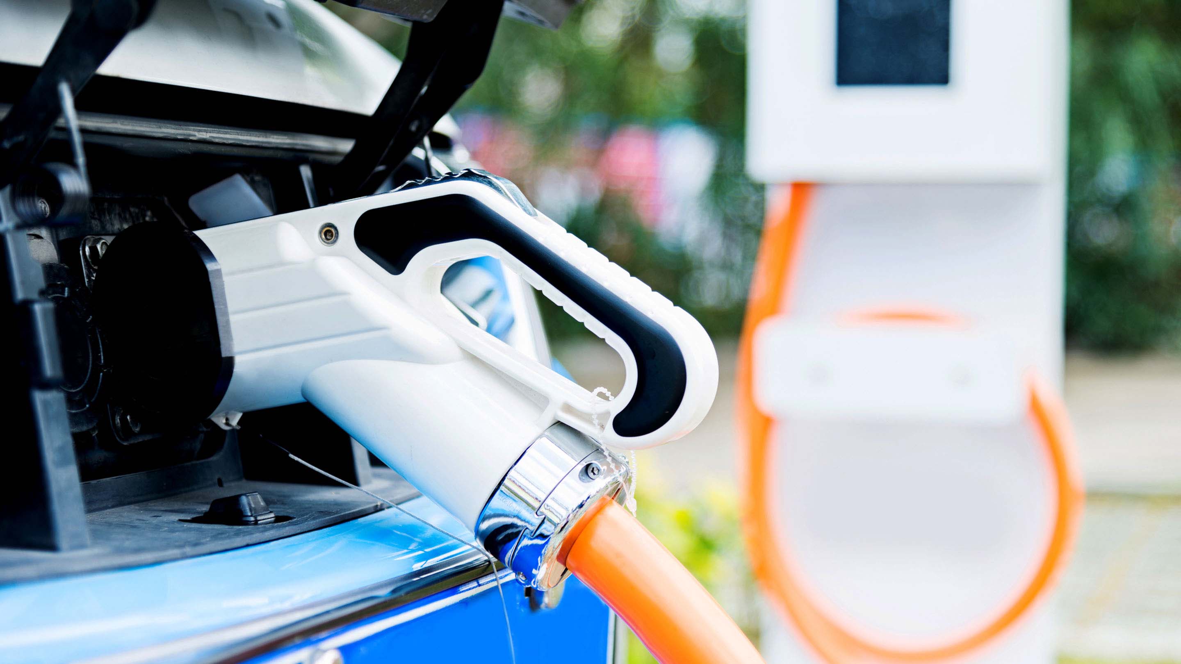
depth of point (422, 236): 0.762 metres
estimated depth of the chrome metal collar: 0.726 metres
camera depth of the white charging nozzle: 0.754 metres
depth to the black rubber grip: 0.739 metres
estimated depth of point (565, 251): 0.740 metres
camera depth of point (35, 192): 0.685 metres
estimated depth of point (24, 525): 0.678 metres
